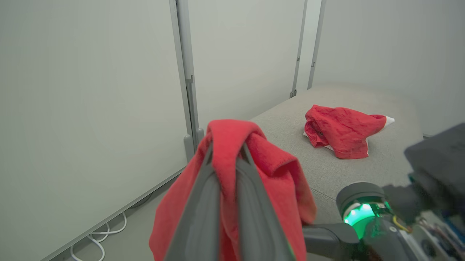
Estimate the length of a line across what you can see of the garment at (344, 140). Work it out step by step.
Real span ≈ 13.2 cm
Opposite edges: (341, 158), (351, 109)
Span in the image = √((351 - 341)² + (158 - 109)²) = 50 px
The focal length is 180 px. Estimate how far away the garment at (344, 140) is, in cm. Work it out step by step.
Distance = focal length × real span / span in the image = 180 × 13.2 / 50 = 47.5 cm
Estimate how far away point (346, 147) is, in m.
0.439
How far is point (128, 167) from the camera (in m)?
0.643
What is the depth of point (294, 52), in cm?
138.7
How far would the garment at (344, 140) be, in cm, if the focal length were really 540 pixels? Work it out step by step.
Distance = focal length × real span / span in the image = 540 × 13.2 / 50 = 142.6 cm
